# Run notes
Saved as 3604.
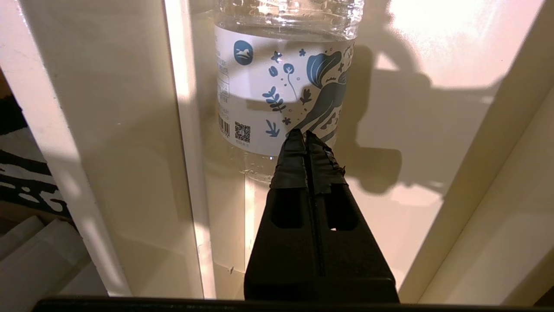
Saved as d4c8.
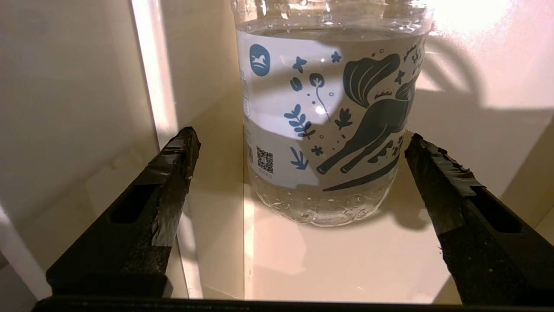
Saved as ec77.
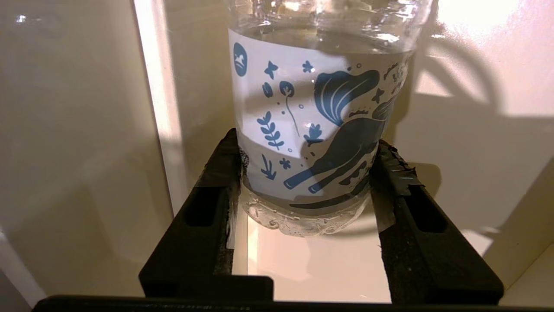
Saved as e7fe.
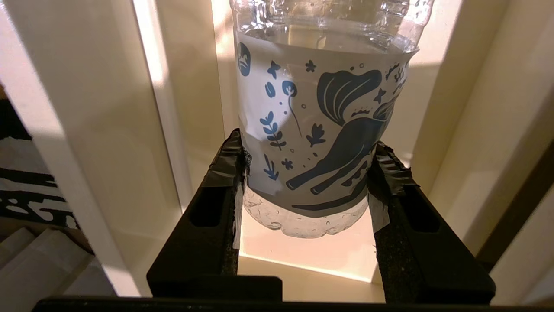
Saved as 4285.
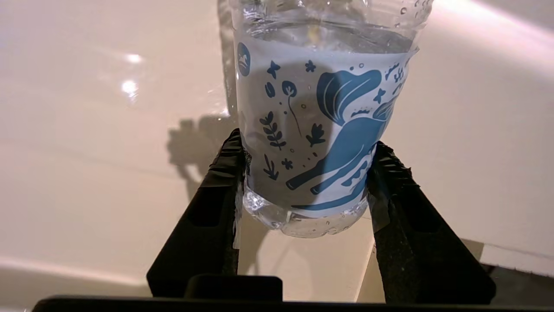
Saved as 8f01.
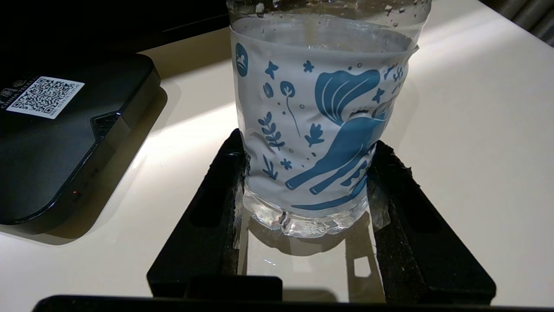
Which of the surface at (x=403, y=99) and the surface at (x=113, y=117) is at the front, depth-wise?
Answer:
The surface at (x=113, y=117)
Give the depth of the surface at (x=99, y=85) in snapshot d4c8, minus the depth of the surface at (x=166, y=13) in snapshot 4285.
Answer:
-9.7 centimeters
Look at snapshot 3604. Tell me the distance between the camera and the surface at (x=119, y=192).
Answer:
11.6 centimeters
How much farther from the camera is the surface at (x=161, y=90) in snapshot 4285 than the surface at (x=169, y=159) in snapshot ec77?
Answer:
8.1 centimeters
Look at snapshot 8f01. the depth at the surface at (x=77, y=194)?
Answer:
13.5 centimeters
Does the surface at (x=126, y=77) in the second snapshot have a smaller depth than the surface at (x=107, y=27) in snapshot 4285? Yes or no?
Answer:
Yes
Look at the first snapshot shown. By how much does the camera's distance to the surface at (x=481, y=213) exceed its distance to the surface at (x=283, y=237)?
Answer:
11.4 centimeters
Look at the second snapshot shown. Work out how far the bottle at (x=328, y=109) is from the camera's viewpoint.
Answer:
9.0 centimeters
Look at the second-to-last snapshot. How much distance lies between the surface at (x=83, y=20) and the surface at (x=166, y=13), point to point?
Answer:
5.5 centimeters
